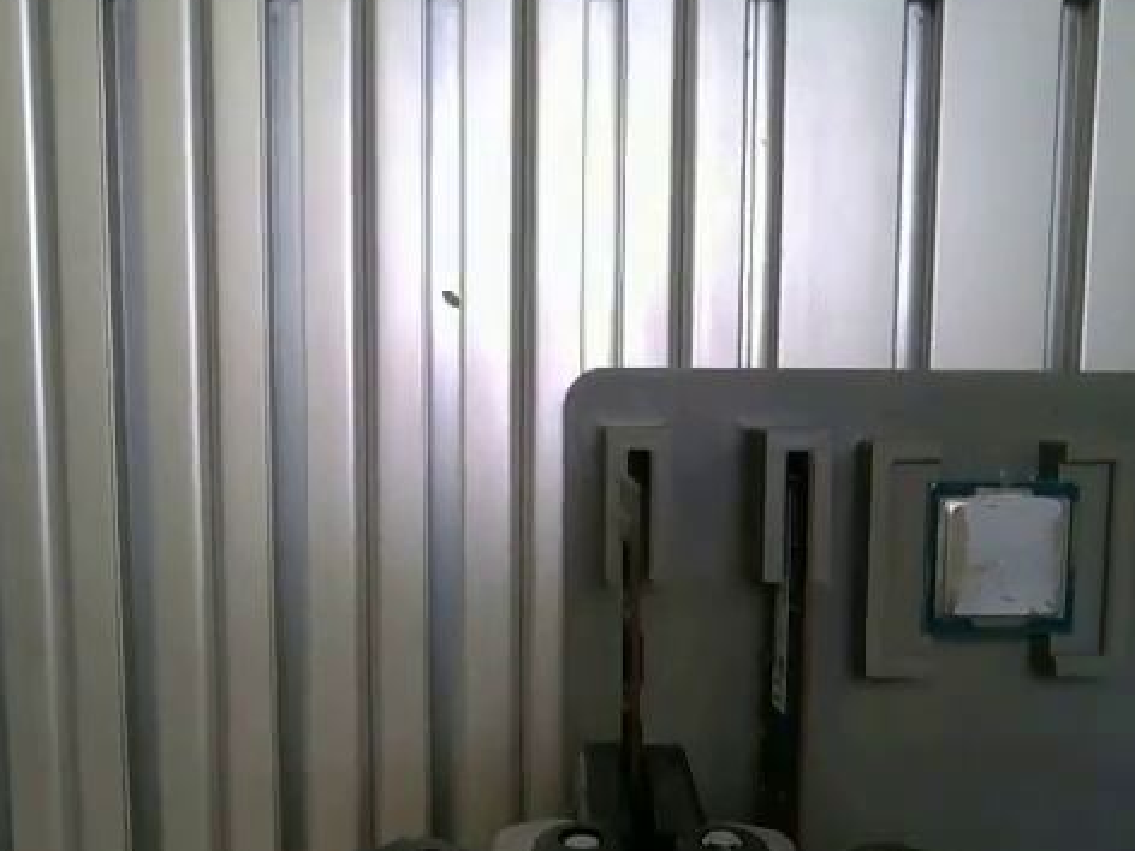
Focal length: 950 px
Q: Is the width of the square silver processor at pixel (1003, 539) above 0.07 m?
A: No
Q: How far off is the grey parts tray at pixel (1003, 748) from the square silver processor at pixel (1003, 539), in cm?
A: 5.7
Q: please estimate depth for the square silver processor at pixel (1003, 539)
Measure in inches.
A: 8.9
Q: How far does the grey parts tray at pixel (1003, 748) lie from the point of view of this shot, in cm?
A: 24.1
